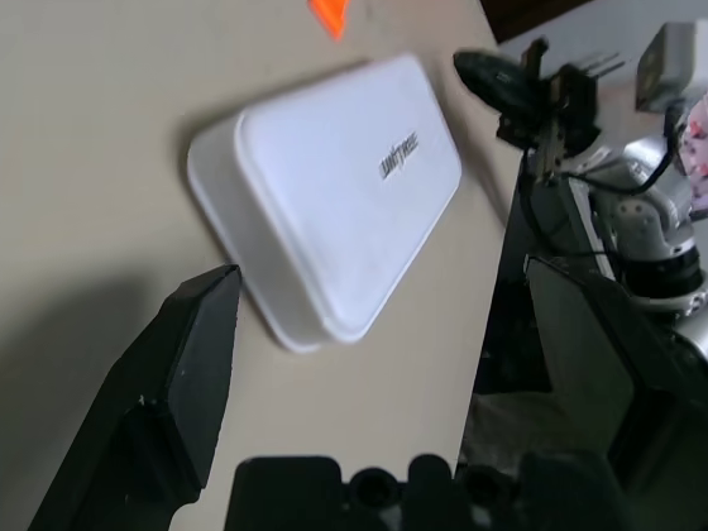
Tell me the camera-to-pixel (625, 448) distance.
8.0 centimetres
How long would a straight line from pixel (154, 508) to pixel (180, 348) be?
2.7 centimetres
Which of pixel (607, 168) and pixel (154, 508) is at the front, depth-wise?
pixel (154, 508)
